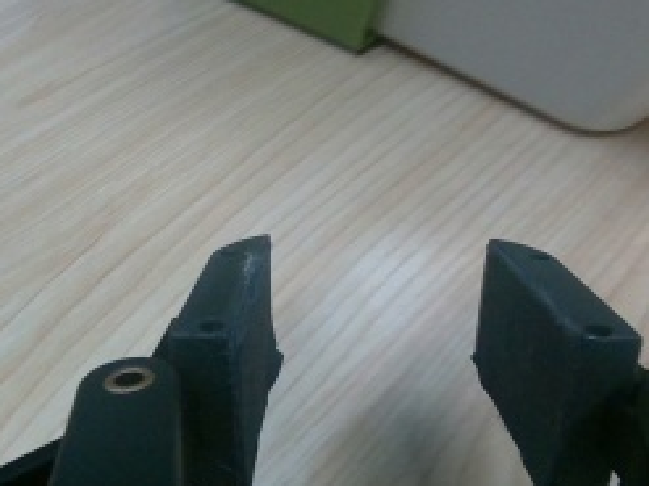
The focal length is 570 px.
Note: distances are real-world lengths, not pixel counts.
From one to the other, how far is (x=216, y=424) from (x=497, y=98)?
5.85 inches

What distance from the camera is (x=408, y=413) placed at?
0.124 metres

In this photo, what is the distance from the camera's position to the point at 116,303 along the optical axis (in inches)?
6.14

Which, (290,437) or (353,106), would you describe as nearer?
(290,437)

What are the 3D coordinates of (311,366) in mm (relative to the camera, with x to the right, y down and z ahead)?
(-3, 30, 135)

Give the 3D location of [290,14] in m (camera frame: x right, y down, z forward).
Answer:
(-0.013, -0.088, 0.224)

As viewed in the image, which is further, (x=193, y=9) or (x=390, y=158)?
(x=193, y=9)

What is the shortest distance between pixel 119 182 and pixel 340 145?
0.241ft

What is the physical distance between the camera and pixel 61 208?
184 millimetres

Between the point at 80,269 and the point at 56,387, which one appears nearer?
the point at 56,387

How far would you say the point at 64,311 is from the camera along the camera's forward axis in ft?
0.515

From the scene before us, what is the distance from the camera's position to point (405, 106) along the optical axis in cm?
19.1

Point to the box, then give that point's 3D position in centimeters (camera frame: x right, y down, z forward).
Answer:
[587, 32], at (6.7, -5.3, 14.6)

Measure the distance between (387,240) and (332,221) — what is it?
0.017m

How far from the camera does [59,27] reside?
265mm

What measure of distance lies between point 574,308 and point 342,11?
15.6cm

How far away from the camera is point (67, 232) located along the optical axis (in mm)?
177

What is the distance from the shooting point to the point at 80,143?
0.205 metres
